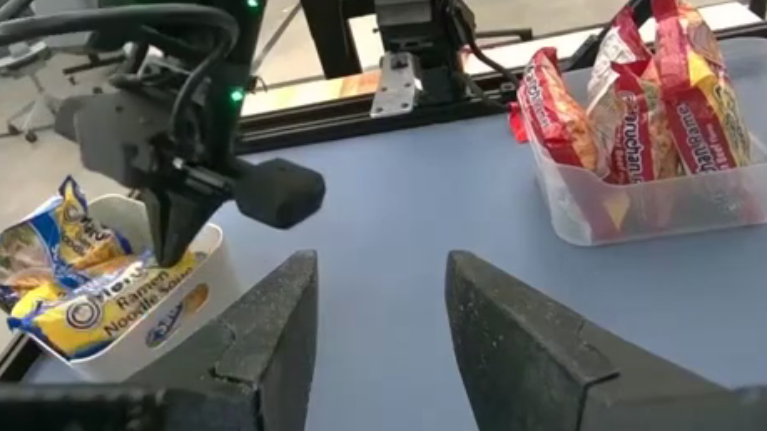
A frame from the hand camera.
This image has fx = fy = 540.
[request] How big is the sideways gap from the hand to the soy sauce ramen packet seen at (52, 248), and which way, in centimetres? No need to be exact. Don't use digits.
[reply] Left by twenty-five centimetres.
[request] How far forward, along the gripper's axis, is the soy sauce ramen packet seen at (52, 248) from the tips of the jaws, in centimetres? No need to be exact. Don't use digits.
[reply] Thirty-one centimetres.
